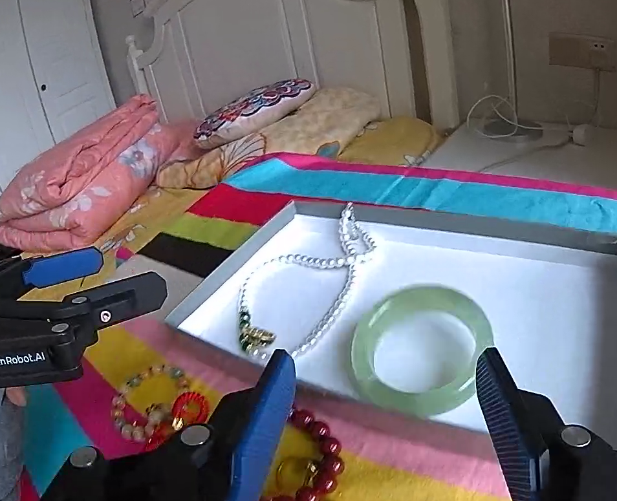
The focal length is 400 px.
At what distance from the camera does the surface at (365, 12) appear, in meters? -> Roughly 0.960 m from the viewpoint.
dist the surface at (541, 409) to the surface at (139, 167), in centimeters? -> 122.3 cm
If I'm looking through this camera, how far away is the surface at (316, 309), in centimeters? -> Around 27.6 cm.
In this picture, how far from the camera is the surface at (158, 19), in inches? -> It's roughly 56.2 in from the lens.
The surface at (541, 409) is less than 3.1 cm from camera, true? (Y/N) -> N
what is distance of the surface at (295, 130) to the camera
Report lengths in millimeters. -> Estimated at 944 mm.
